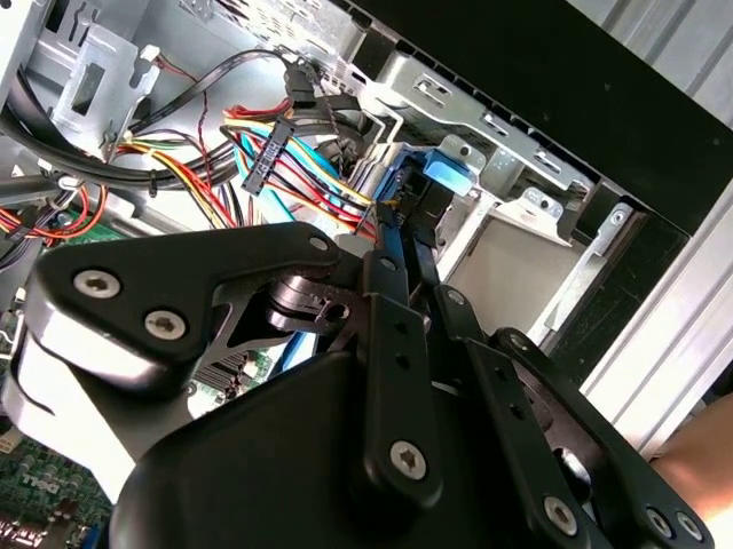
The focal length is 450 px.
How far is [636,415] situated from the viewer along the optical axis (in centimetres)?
38.4

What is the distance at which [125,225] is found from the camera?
30.1 centimetres

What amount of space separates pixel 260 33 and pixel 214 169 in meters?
0.08

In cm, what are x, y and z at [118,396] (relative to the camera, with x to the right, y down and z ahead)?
(-3.7, 1.9, 6.8)

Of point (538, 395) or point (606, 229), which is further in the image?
point (606, 229)

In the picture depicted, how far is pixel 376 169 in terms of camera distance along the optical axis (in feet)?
0.57

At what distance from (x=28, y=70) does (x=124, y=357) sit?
0.29 metres

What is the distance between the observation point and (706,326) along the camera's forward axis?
368 mm

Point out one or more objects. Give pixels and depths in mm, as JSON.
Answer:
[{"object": "disk", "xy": [446, 181], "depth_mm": 157}]

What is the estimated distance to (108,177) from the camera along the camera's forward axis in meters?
0.23

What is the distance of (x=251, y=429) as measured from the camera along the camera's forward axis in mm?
66

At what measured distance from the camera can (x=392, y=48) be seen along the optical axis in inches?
5.43

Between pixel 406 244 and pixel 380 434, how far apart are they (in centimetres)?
9.1

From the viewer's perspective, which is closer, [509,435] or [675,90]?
[509,435]

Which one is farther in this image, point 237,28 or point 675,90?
point 237,28

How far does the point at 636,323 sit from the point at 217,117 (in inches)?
13.83

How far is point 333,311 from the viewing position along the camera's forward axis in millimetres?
110

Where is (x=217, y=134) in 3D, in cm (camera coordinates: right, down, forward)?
(-9.5, -8.8, 29.0)
